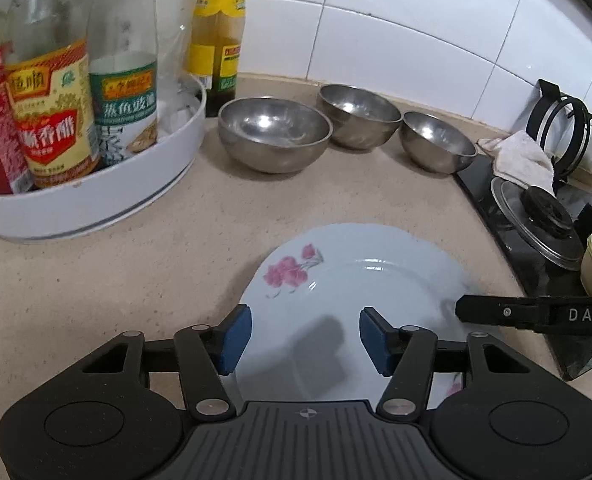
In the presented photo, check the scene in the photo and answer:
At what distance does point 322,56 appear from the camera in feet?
1.35

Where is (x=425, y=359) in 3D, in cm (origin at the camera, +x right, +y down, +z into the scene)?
(3.5, 3.3, 7.8)

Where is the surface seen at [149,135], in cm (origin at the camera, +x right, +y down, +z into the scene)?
(-12.5, -8.8, 23.8)

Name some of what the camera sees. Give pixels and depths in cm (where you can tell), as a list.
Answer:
- beige counter (139, 276): 20.8 cm
- glass lid (537, 225)
- white round rack (96, 204): 20.5 cm
- black stove (520, 259): 29.5 cm
- crumpled cloth (520, 158): 45.9 cm

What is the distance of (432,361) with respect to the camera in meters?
0.08

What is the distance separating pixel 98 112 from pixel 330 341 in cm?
23.1

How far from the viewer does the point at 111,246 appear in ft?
0.72

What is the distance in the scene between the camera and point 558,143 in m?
0.55

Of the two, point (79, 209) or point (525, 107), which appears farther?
point (525, 107)

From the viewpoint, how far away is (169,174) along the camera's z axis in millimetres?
256

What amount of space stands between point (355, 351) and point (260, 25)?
0.42 metres

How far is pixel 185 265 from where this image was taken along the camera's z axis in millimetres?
223

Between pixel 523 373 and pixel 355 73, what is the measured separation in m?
0.48

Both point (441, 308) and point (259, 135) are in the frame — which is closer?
point (441, 308)

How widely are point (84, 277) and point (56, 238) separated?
54 millimetres

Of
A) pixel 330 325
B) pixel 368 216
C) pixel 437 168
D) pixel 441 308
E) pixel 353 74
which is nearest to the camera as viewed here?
pixel 330 325

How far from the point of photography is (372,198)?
324mm

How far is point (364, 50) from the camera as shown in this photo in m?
0.41
